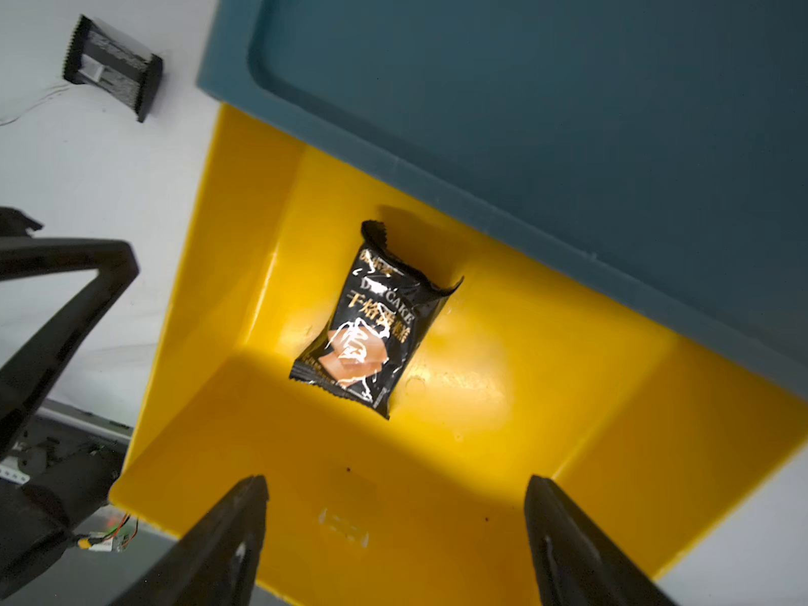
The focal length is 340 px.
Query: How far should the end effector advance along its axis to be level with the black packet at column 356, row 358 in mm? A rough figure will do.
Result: 75 millimeters
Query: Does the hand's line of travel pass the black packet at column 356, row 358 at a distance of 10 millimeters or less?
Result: no
